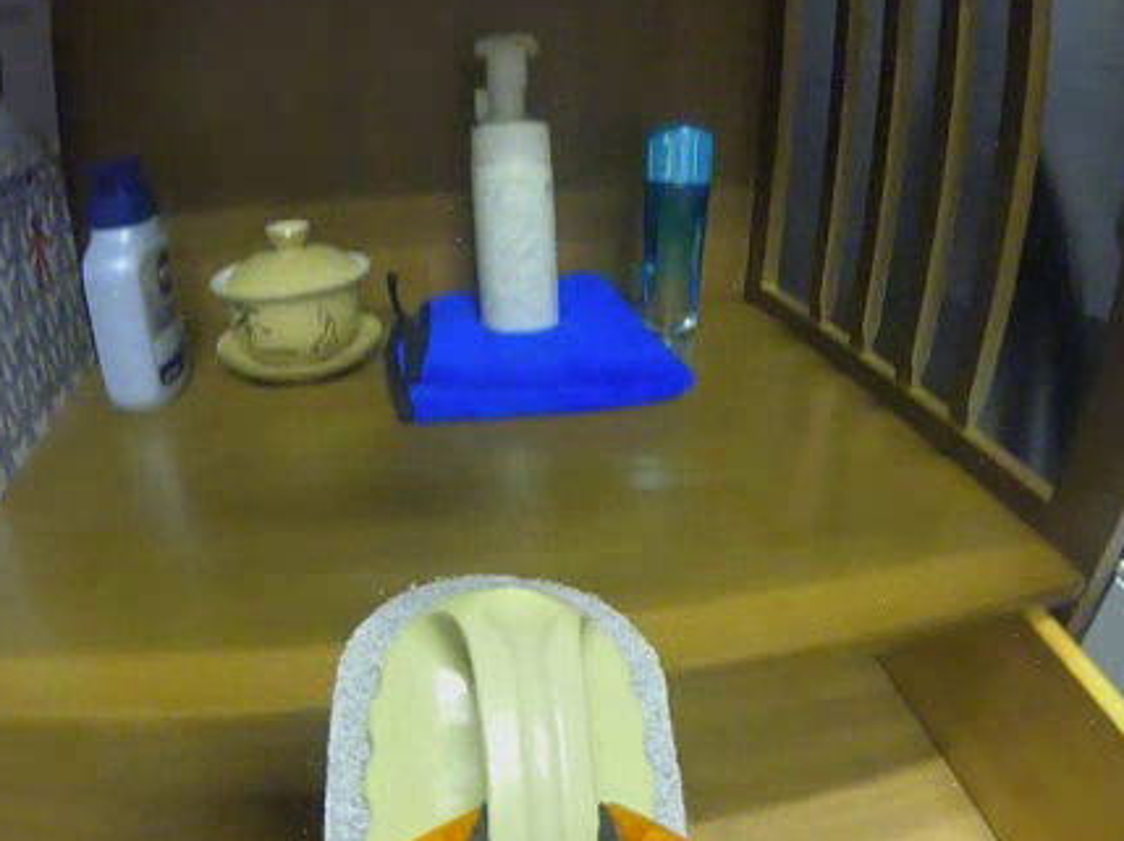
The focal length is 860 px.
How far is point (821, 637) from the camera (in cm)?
25.6
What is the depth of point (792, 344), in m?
0.48
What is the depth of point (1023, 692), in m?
0.28
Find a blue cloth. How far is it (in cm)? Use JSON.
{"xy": [590, 365], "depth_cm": 39.4}
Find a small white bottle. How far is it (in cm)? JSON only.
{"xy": [127, 234], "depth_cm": 34.3}
